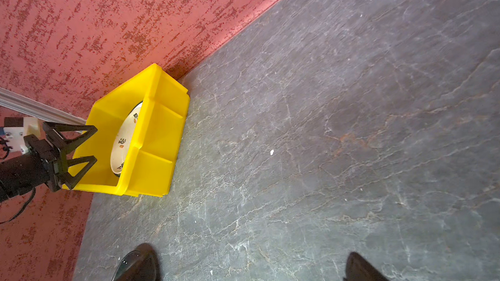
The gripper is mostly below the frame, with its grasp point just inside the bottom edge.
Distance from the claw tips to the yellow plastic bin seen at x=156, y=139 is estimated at 343 millimetres.
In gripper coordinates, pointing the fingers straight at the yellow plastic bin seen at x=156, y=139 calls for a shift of 168 millimetres to the left and 64 millimetres down.
